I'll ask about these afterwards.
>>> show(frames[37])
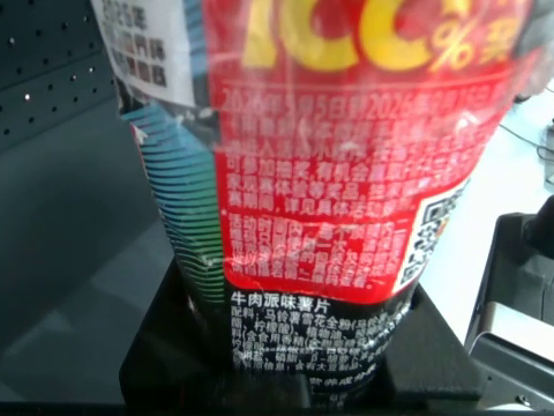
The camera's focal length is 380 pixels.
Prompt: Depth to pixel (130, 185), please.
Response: 31.9 cm.

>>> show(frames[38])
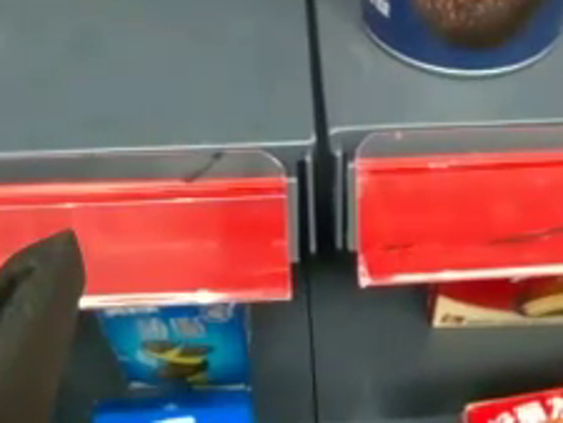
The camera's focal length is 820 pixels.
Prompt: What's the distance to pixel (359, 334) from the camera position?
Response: 61.5 cm.

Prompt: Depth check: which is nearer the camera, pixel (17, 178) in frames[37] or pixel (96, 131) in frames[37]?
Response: Pixel (17, 178) in frames[37].

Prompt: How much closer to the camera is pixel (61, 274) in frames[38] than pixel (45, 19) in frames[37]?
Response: 15.6 cm.

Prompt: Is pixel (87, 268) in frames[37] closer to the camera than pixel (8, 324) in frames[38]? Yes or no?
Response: No.

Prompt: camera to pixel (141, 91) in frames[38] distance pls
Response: 26.1 cm.

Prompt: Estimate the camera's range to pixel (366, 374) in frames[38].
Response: 59.4 cm.

